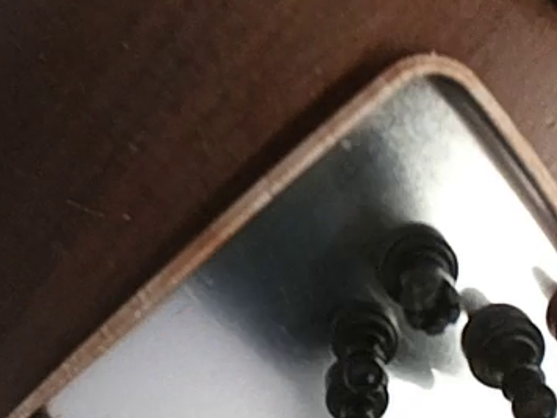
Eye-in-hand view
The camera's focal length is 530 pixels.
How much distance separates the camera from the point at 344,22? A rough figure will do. Maybe 0.11 meters.
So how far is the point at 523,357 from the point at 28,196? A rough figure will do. The distance is about 0.13 meters.
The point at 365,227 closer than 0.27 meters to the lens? Yes.
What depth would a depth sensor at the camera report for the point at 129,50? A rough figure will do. Depth: 0.12 meters.
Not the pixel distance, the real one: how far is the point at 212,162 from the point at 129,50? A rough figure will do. roughly 0.03 meters
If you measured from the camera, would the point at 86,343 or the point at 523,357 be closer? The point at 523,357 sits closer.
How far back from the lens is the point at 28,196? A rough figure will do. Looks like 0.13 meters.
